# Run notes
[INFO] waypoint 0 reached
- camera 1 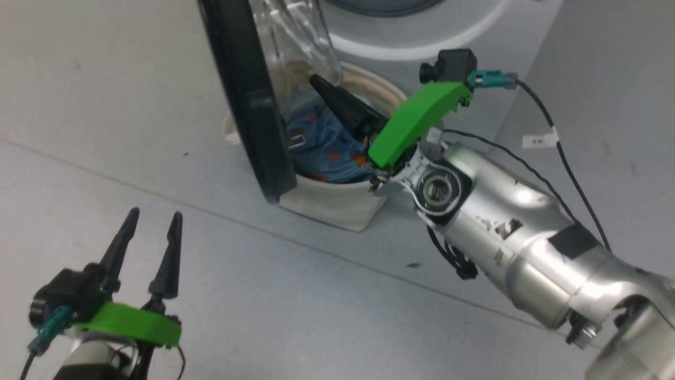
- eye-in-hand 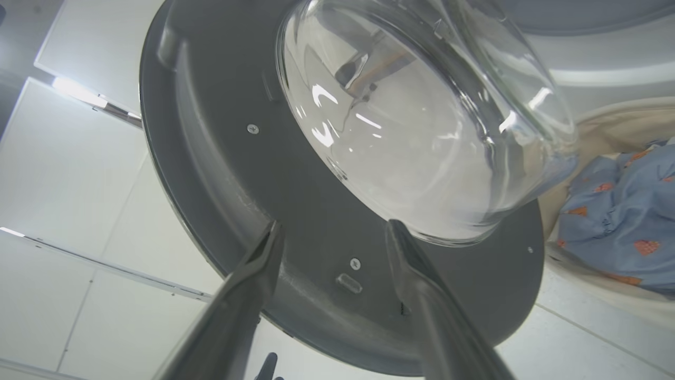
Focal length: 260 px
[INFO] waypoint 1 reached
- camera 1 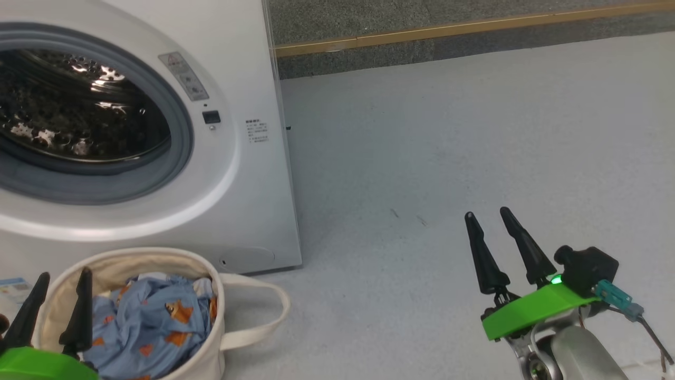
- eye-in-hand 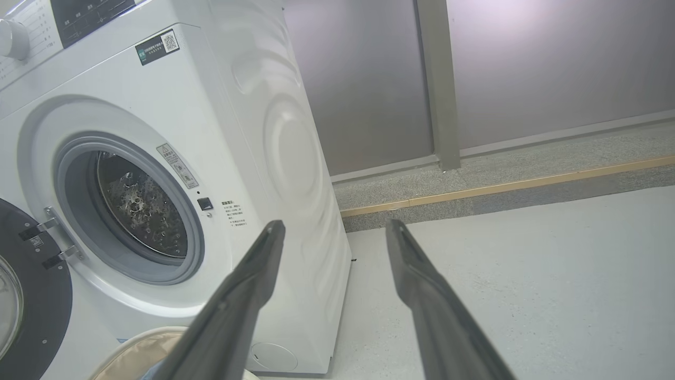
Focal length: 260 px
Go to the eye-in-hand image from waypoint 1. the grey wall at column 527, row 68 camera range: 42.3 inches
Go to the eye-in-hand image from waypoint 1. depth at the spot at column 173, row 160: 16.6 inches
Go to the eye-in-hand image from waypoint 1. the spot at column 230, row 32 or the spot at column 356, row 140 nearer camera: the spot at column 230, row 32
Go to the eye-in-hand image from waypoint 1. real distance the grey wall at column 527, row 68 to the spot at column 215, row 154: 51.2 inches
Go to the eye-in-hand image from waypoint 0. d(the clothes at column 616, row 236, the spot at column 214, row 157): 19.7 inches
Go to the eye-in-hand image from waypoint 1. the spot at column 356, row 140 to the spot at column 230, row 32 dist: 39.0 inches
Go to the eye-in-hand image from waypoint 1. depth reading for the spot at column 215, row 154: 15.0 inches
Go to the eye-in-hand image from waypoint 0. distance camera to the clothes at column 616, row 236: 13.2 inches
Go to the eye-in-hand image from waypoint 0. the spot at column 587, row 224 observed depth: 14.7 inches
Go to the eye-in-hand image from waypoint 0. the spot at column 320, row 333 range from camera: 5.3 inches
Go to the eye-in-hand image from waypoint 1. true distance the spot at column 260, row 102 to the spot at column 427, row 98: 39.4 inches
